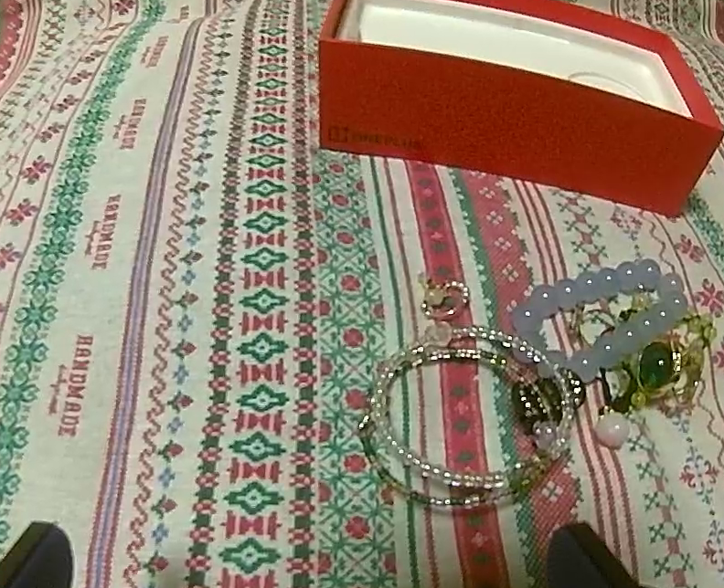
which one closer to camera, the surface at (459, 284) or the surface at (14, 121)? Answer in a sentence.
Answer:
Of the surface at (459, 284) and the surface at (14, 121), the camera is closer to the surface at (459, 284).
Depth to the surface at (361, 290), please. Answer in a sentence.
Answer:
The z-distance from the camera to the surface at (361, 290) is 204 mm.
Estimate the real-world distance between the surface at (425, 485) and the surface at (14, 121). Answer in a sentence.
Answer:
The distance of the surface at (425, 485) from the surface at (14, 121) is about 303 mm.
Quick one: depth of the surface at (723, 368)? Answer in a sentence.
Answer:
The camera sees the surface at (723, 368) at a depth of 198 mm.
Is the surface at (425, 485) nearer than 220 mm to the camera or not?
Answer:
Yes
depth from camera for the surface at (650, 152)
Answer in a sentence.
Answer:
The range from the camera to the surface at (650, 152) is 222 mm.
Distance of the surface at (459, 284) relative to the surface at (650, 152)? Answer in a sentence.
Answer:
A straight line from the surface at (650, 152) to the surface at (459, 284) would be 111 mm long.
